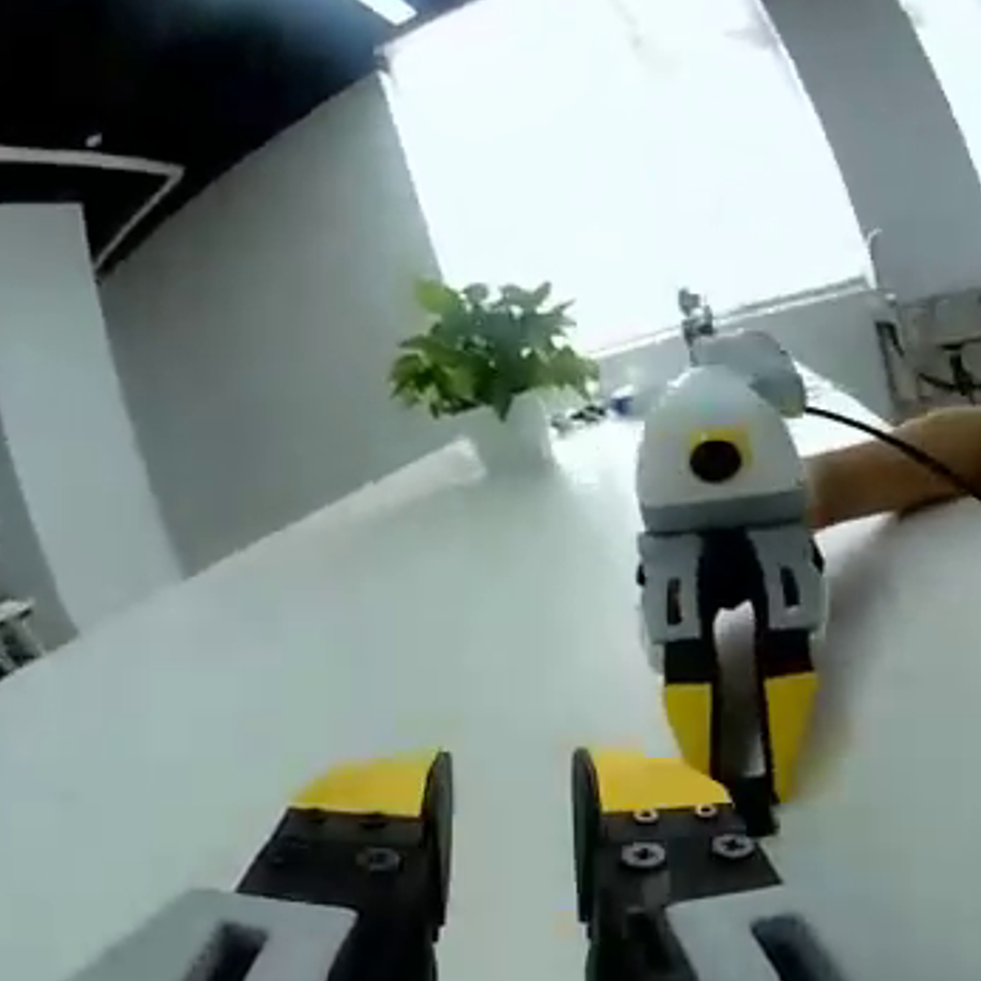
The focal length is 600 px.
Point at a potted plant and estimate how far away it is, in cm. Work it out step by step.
Position in the image: (493, 360)
Edges: (454, 418), (532, 290)
Size in the image = sqrt((532 - 454)**2 + (418 - 290)**2) = 150 px
Actual size ~ 26.8 cm
Distance from the camera = focal length * actual size / size in the image = 600 * 26.8 / 150 = 107.2 cm
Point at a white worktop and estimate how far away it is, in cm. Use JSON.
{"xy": [122, 753], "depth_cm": 35.6}
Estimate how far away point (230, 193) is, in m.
2.827
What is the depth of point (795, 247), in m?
2.093
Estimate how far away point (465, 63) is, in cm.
232.2
